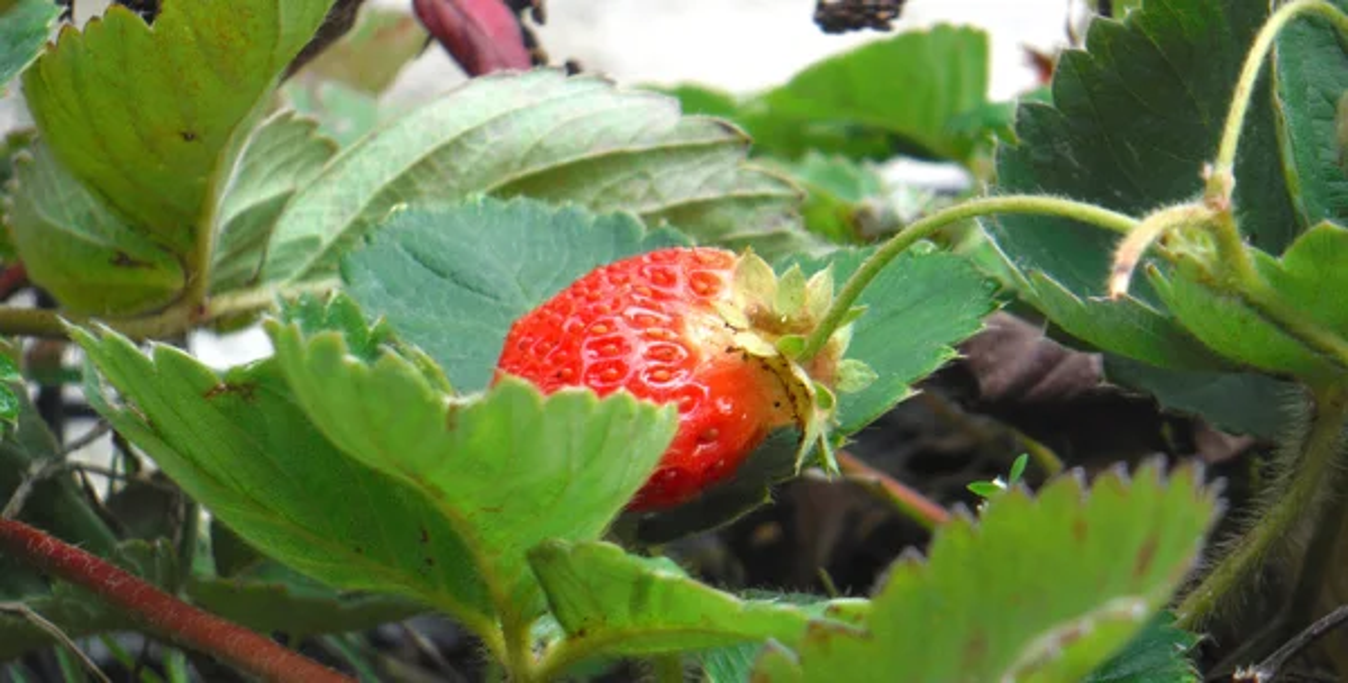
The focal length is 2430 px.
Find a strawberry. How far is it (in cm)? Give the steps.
Position in the image: (686, 356)
Opposite edges: (515, 324), (852, 374)
Apparent size = √((852 - 515)² + (374 - 324)²) = 341 px
True size ≈ 2.9 cm
Distance from the camera = focal length × true size / apparent size = 2430 × 2.9 / 341 = 20.7 cm
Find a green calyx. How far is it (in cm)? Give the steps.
Position in the image: (782, 344)
Opposite edges: (751, 250), (836, 470)
Apparent size = √((836 - 751)² + (470 - 250)²) = 236 px
True size ≈ 2.0 cm
Distance from the camera = focal length × true size / apparent size = 2430 × 2.0 / 236 = 20.6 cm
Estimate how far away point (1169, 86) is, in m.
0.23
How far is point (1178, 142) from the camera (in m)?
0.23
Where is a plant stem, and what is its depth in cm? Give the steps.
Position in the image: (940, 223)
Opposite edges: (805, 340), (1133, 219)
Apparent size = √((1133 - 805)² + (340 - 219)²) = 350 px
True size ≈ 2.8 cm
Distance from the camera = focal length × true size / apparent size = 2430 × 2.8 / 350 = 19.4 cm
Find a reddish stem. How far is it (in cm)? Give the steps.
Position in the image: (895, 490)
Opposite edges: (836, 454), (944, 522)
Apparent size = √((944 - 836)² + (522 - 454)²) = 128 px
True size ≈ 1.4 cm
Distance from the camera = focal length × true size / apparent size = 2430 × 1.4 / 128 = 26.6 cm
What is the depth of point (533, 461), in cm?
17.5
